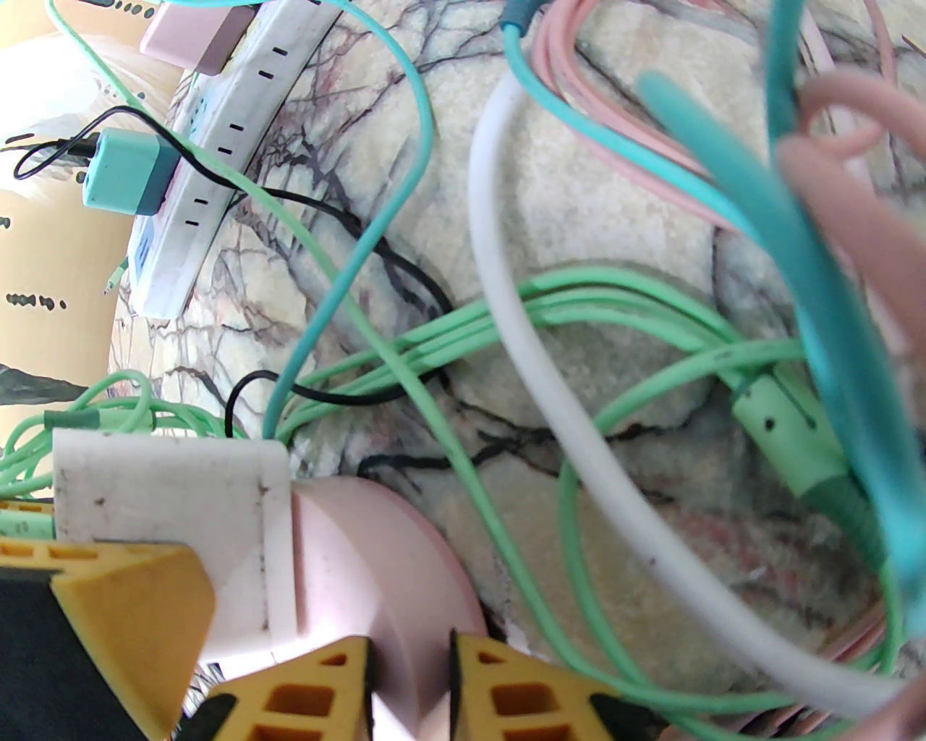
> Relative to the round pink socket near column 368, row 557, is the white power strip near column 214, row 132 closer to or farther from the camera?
farther
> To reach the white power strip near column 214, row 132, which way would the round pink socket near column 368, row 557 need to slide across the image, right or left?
left
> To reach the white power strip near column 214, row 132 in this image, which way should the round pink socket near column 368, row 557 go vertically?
up
